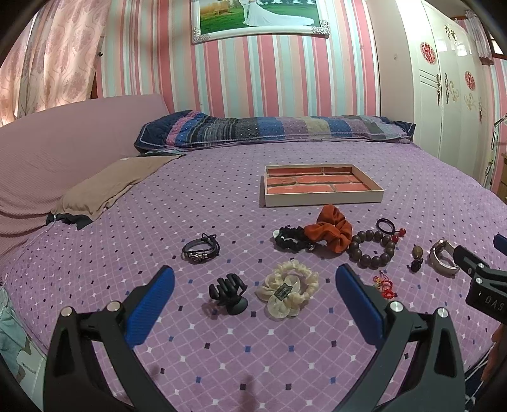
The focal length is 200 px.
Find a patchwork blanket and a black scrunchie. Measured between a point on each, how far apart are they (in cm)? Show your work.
Patchwork blanket: at (187, 129), depth ≈ 135.0 cm
Black scrunchie: at (284, 241), depth ≈ 34.4 cm
Offset across the image ≈ 86.6 cm
Depth offset = 135.0 - 34.4 = 100.6 cm
Straight-line distance = sqrt(offset across the image^2 + depth offset^2) = sqrt(86.6^2 + 100.6^2) = 132.7 cm
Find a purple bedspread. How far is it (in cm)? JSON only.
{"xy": [208, 359], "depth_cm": 18.2}
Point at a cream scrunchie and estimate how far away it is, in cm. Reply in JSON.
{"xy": [291, 272], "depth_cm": 27.8}
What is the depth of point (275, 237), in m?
0.36
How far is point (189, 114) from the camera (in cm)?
161.5
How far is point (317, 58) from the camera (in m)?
1.43
